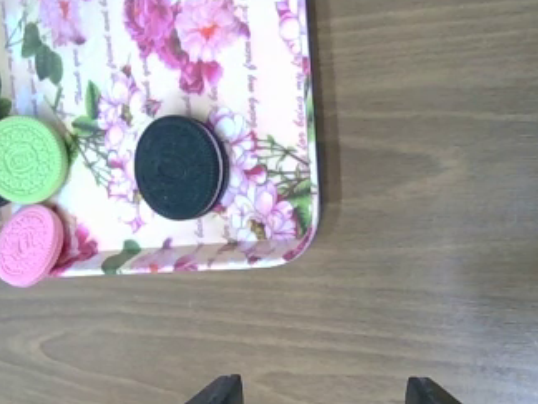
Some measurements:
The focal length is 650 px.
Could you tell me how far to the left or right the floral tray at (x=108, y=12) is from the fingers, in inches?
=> left by 4.0
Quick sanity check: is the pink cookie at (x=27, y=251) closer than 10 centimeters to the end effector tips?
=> No.
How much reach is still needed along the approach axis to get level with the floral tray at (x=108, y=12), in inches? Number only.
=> 8.5
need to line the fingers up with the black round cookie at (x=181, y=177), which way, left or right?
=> left
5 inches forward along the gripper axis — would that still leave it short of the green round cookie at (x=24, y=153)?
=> Yes.
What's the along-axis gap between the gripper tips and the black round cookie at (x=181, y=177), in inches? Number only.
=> 5.5
